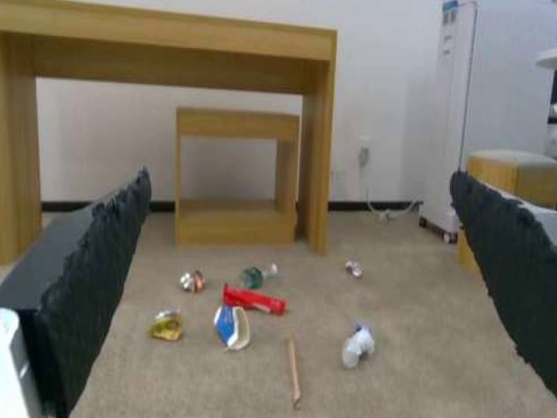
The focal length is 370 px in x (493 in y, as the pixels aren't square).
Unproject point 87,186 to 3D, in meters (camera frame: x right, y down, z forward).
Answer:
(-1.054, -0.093, 1.971)

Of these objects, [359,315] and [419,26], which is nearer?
[359,315]

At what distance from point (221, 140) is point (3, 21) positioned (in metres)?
1.089

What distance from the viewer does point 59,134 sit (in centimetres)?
190.4

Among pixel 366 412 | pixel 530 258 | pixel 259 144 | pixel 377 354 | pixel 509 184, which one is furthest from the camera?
pixel 259 144

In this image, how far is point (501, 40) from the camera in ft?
5.874

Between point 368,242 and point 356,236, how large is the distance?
0.094 metres

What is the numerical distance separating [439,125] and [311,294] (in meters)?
1.151

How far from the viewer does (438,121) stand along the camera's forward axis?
2.004 meters

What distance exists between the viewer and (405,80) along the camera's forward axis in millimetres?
2330

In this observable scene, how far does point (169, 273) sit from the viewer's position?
1.410 meters

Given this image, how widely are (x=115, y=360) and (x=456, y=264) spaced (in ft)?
4.861

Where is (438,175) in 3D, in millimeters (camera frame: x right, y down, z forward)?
(886, -139, 2018)

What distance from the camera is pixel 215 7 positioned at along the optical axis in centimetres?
199.4

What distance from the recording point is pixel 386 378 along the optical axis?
98.0 cm

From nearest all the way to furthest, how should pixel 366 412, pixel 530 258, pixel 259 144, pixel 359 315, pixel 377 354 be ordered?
pixel 530 258 < pixel 366 412 < pixel 377 354 < pixel 359 315 < pixel 259 144

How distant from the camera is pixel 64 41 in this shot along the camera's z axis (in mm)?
1562

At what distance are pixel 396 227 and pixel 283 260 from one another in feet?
2.834

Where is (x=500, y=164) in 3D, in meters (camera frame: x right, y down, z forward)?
(0.935, -0.141, 1.528)

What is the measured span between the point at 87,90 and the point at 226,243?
100.2cm

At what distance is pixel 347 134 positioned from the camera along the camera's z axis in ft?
7.531

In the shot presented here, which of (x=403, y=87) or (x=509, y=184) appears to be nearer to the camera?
(x=509, y=184)

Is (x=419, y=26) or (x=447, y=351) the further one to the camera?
(x=419, y=26)
